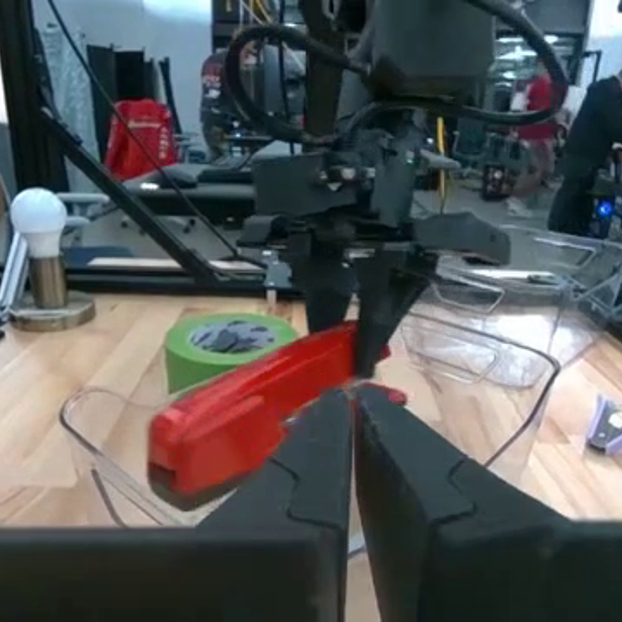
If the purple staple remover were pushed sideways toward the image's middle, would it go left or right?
left

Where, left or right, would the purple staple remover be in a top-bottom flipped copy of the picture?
right

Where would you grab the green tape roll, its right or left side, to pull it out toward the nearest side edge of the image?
left

